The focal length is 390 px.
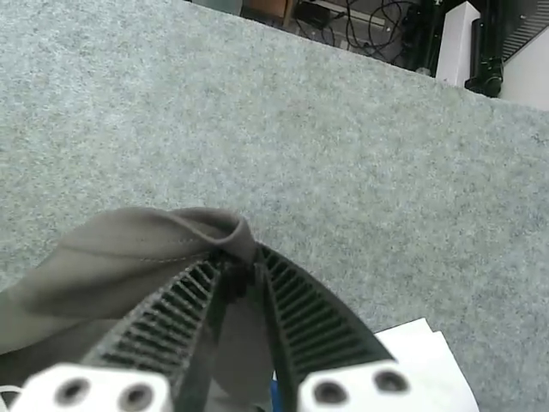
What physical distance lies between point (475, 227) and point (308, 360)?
247 mm

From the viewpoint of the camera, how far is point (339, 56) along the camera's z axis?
0.317 meters

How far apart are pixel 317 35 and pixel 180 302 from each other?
4.293 ft

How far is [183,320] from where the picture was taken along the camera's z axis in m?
0.099

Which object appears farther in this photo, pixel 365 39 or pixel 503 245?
pixel 365 39

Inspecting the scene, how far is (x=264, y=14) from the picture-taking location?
1185 mm

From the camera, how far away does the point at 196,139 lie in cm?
28.7

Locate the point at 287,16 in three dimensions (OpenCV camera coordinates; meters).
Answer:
(0.056, -0.573, 1.219)

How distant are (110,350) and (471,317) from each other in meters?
0.256

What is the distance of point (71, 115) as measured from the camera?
0.284 m

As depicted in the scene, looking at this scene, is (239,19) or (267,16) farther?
(267,16)

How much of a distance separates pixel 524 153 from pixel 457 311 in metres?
0.139

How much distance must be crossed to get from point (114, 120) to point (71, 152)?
0.037 metres

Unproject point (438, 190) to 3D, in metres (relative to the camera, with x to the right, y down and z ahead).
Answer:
(0.127, -0.007, 0.293)

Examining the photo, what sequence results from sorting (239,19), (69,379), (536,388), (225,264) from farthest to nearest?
(239,19), (536,388), (225,264), (69,379)

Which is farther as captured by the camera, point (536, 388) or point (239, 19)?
point (239, 19)

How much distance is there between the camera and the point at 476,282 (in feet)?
0.904

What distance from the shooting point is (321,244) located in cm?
27.3

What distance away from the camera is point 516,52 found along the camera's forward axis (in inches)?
36.64

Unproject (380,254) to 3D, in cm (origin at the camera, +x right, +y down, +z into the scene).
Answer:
(7.8, 3.8, 27.5)

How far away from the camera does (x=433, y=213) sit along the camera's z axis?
0.287 m

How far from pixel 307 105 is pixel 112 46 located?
15.7 centimetres

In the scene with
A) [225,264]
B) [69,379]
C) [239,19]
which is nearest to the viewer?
[69,379]
